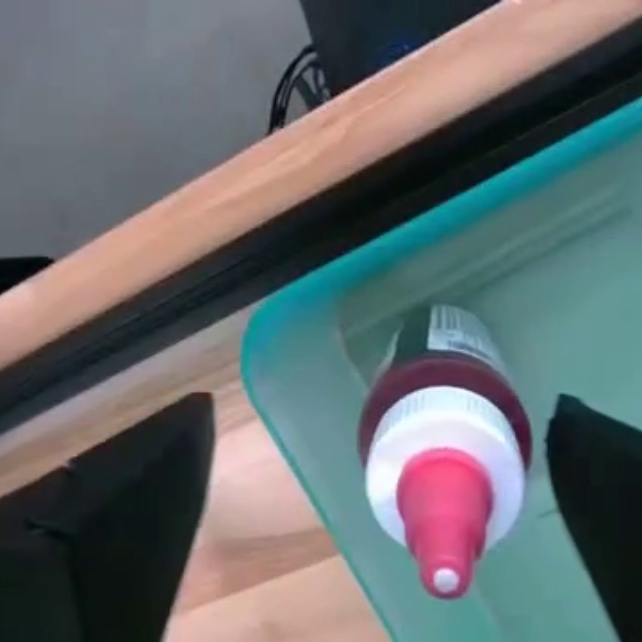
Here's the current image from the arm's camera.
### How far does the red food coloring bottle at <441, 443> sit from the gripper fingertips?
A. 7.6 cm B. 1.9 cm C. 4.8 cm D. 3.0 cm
B. 1.9 cm

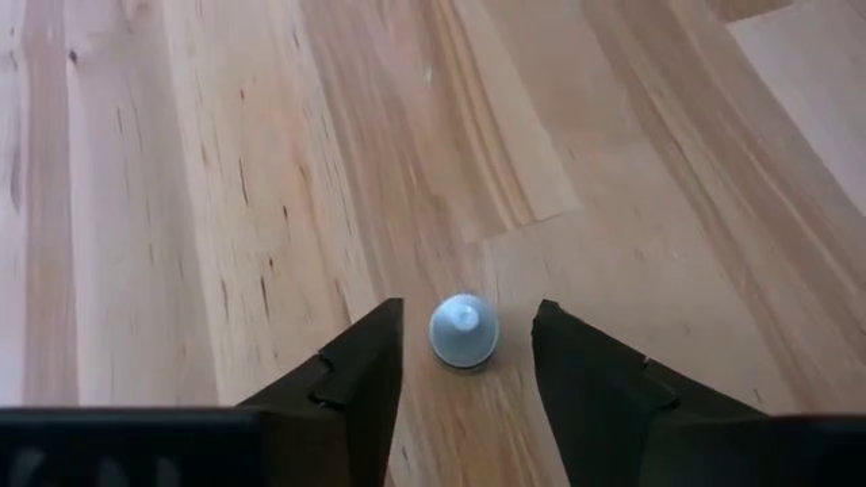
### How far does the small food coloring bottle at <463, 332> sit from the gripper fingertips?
1.3 cm

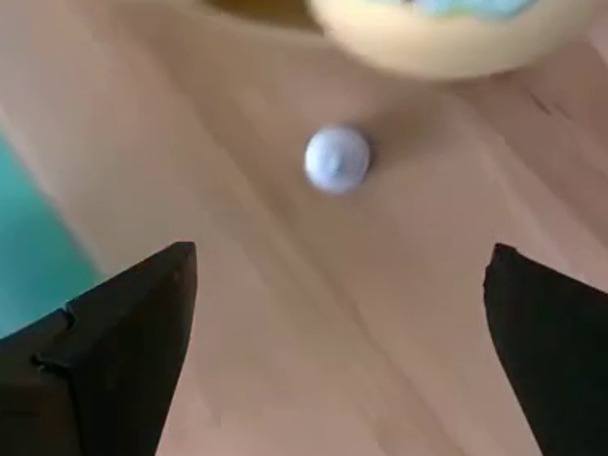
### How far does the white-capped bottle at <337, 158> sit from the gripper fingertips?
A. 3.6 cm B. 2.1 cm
A. 3.6 cm

